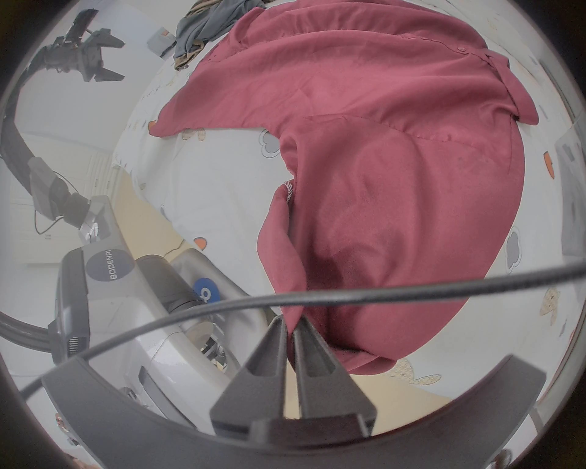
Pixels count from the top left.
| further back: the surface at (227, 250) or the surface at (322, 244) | surface at (227, 250) |
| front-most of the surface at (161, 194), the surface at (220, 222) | surface at (220, 222) |
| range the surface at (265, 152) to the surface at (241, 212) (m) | 0.073 |
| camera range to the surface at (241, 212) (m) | 0.173 |
